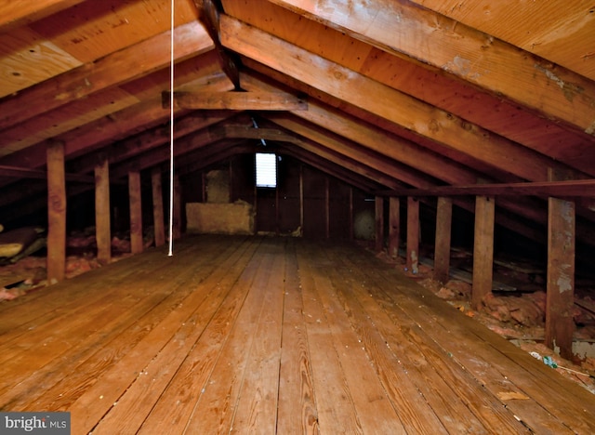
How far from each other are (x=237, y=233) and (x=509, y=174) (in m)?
5.77

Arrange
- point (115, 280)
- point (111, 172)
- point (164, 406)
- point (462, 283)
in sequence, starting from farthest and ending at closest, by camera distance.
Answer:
point (111, 172)
point (462, 283)
point (115, 280)
point (164, 406)

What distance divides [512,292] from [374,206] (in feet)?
13.4

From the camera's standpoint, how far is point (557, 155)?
6.16 ft

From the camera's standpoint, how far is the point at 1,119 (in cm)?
225

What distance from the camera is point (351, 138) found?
307 cm

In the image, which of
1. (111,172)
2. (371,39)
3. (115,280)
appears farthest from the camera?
(111,172)

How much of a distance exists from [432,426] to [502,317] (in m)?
2.30

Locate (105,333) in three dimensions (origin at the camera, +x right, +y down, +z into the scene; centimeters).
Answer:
(-119, 72, 174)

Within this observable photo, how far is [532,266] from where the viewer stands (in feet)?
15.4

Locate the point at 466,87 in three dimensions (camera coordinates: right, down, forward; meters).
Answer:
(1.08, -0.83, 1.79)

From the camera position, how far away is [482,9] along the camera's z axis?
113 cm

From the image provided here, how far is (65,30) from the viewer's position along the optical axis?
1.77m

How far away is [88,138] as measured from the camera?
10.5 feet

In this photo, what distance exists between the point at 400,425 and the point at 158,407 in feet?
3.09

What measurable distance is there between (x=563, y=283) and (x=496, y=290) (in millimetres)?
1441

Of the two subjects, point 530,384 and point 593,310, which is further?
point 593,310

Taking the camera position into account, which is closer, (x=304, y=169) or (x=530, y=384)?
(x=530, y=384)

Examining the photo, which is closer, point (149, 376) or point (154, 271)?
point (149, 376)

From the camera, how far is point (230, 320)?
1.97 m

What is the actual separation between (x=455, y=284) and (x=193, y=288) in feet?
10.4

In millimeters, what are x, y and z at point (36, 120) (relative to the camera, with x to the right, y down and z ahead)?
(-2469, -920, 2646)

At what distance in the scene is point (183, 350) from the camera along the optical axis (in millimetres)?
1546
